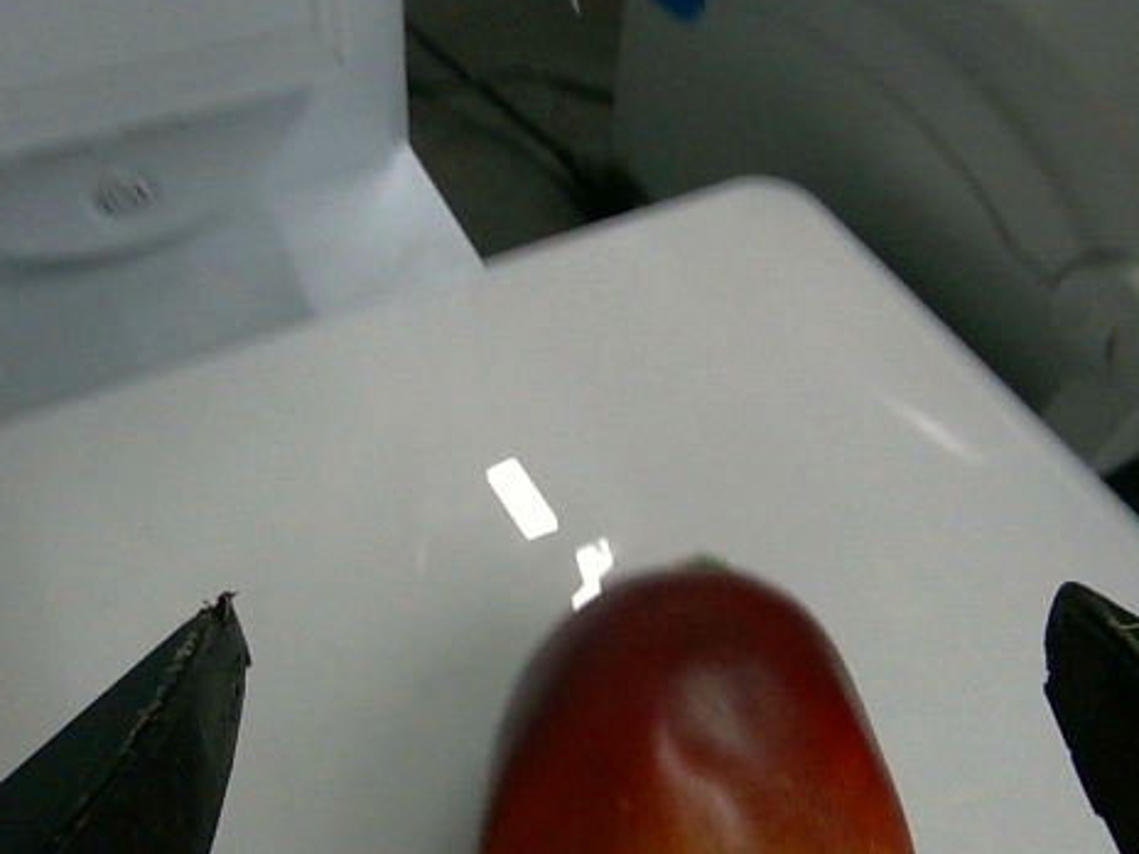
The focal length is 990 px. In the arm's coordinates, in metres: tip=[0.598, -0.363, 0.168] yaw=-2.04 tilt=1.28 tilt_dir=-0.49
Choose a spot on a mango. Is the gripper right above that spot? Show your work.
Mango: at (708, 803)
Going straight down, the gripper lands at: (597, 792)
Gap right in the picture ≈ 0.014 m
Gap up in the picture ≈ -0.002 m
Picture right, in the arm's axes = (cos(yaw), sin(yaw)) = (cos(-2.04), sin(-2.04)) = (-0.452, -0.892)
Picture up, in the arm's axes = (-sin(yaw), cos(yaw)) = (0.892, -0.452)
Move = gap right * picture right + gap up * picture up = 0.014 * (-0.452, -0.892) + (-0.002) * (0.892, -0.452) = (-0.008, -0.012) m
Goal = tip + move = (0.598, -0.363) + (-0.008, -0.012) = (0.590, -0.375) m
Length of the move = sqrt((-0.008)^2 + (-0.012)^2) = 0.014 m
Lined up (within 0.02 m)? 0.014 < 0.02, so yes
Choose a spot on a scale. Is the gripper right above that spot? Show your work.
Scale: at (362, 487)
Going straight down, the gripper lands at: (597, 792)
Gap right in the picture ≈ -0.046 m
Gap up in the picture ≈ 0.093 m
Picture right, in the arm's axes = (cos(yaw), sin(yaw)) = (cos(-2.04), sin(-2.04)) = (-0.452, -0.892)
Picture up, in the arm's axes = (-sin(yaw), cos(yaw)) = (0.892, -0.452)
Move = gap right * picture right + gap up * picture up = -0.046 * (-0.452, -0.892) + 0.093 * (0.892, -0.452) = (0.104, -0.001) m
Goal = tip + move = (0.598, -0.363) + (0.104, -0.001) = (0.702, -0.364) m
Length of the move = sqrt(0.104^2 + (-0.001)^2) = 0.104 m
Lined up (within 0.02 m)? 0.104 >= 0.02, so no
